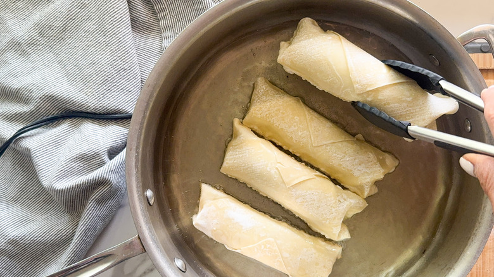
Estimate the physical length of the folded egg roll wrapper at pixel <358, 76> from the picture.
=> roughly 12.2 centimeters
How far is the black silicone tong tip at pixel <382, 119> to the folded egg roll wrapper at pixel <358, 76>?
=> roughly 3.2 centimeters
